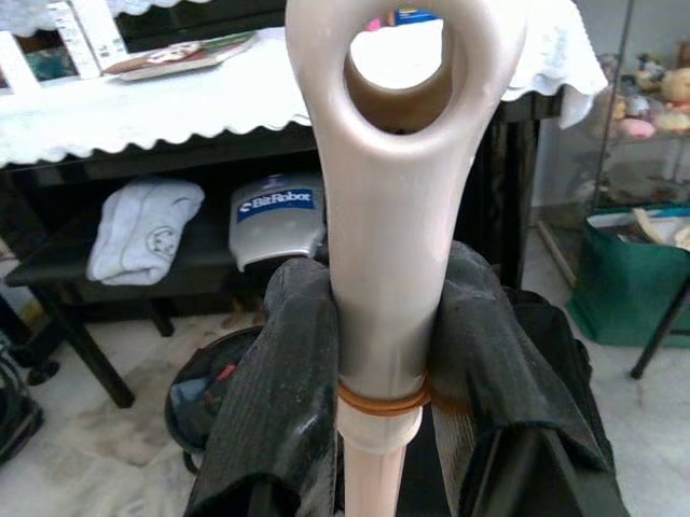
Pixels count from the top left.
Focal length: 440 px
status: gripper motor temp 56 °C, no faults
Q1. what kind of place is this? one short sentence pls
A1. It looks like a room in a home with a pale stone-like floor.

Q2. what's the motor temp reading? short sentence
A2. The gripper motor is at 56 °C.

Q3. How far into the scene is the spot at pixel (92, 456), counting from the camera?
A3. Measured from the camera, the spot at pixel (92, 456) is 1001 millimeters away.

Q4. How far from the camera would you say the spot at pixel (647, 117) is?
A4. Measured from the camera, the spot at pixel (647, 117) is 992 millimeters away.

Q5. Out of the spot at pixel (308, 207) and the spot at pixel (414, 405), which one is the farther away?
A5. Measured from the camera, the farther of the spot at pixel (308, 207) and the spot at pixel (414, 405) is the spot at pixel (308, 207).

Q6. Depth of the cream handle at (394, 215) from the viewer?
A6. The range from the camera to the cream handle at (394, 215) is 65 millimeters.

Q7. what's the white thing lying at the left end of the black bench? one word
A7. Towel

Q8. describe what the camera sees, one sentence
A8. A gripper with two black fingers is holding a cream plastic handle with a hole in its end and an orange band around it, with a black table and bench in a cluttered room behind.

